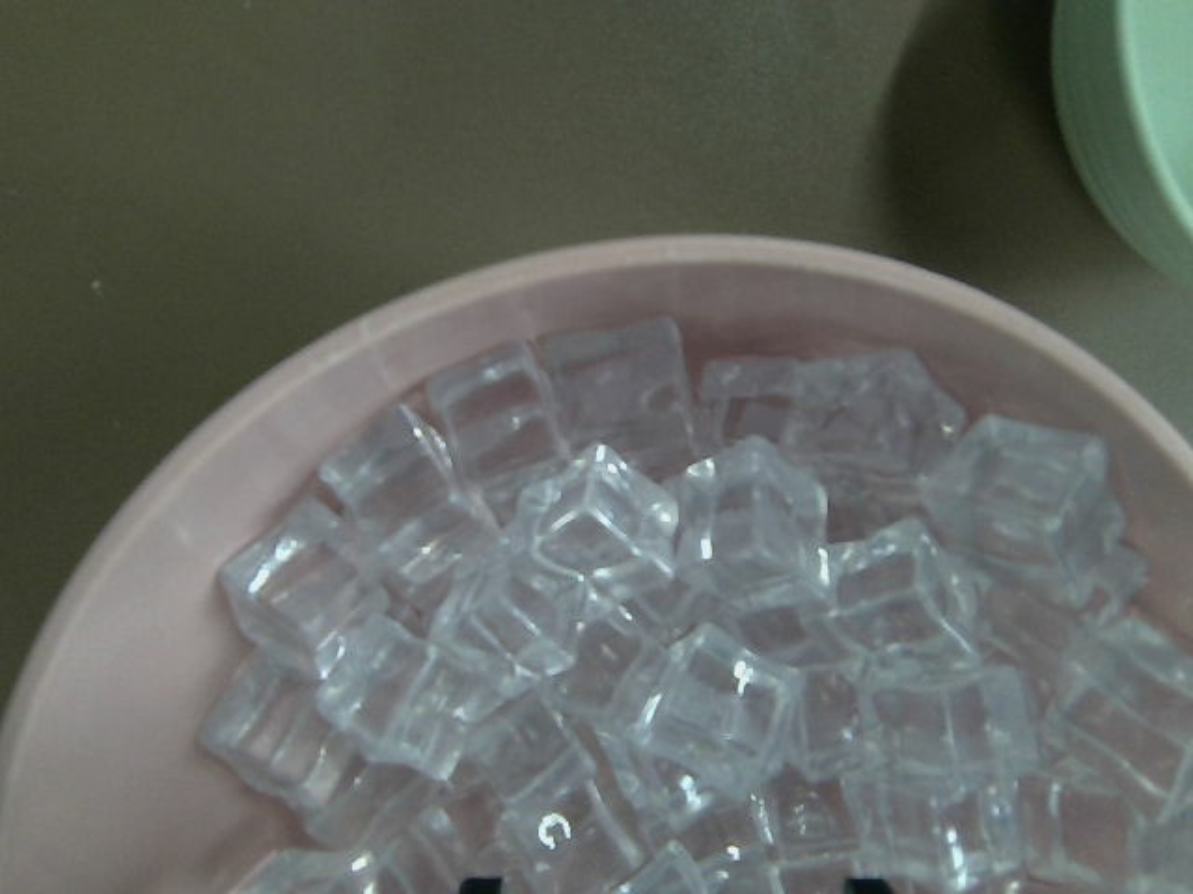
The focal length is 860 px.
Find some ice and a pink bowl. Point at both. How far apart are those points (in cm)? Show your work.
Ice: pixel (491, 399), depth ≈ 15.2 cm
Pink bowl: pixel (114, 805), depth ≈ 15.0 cm
Gap across the image ≈ 9.6 cm
Depth gap = 15.2 − 15.0 = 0.2 cm
Distance = √(gap across the image² + depth gap²) = √(9.6² + 0.2²) = 9.6 cm
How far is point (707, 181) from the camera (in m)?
0.207
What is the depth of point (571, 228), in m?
0.206
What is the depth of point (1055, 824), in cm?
15.7
